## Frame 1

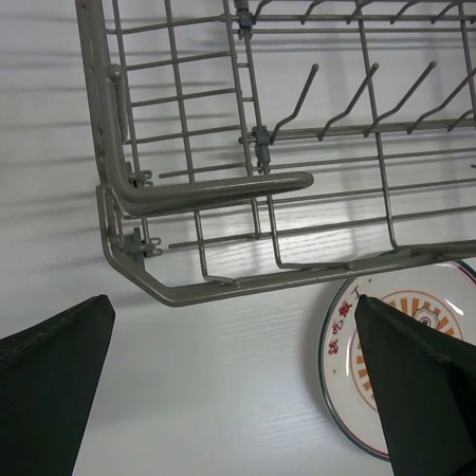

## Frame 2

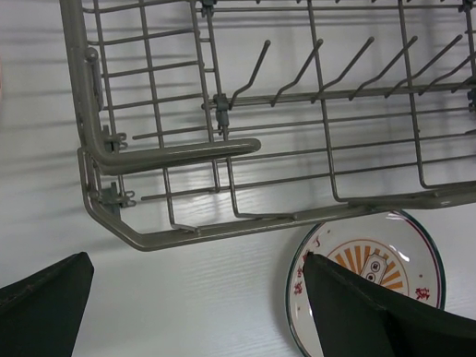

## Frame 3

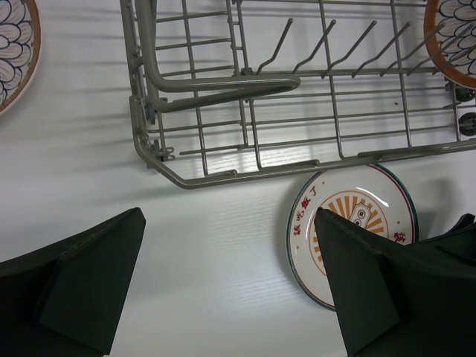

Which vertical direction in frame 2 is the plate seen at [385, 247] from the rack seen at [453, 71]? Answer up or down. down
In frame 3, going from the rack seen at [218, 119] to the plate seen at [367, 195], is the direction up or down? down
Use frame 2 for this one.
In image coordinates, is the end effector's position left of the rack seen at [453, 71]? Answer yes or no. Yes
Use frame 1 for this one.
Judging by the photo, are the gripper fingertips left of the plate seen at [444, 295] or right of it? left
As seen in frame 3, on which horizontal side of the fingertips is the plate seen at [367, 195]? right
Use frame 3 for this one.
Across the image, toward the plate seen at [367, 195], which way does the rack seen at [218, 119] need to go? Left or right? right
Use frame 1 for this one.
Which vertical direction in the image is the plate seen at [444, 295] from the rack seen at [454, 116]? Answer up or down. down
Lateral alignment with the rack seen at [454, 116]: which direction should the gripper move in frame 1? right
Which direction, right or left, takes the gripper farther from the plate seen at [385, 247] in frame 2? left
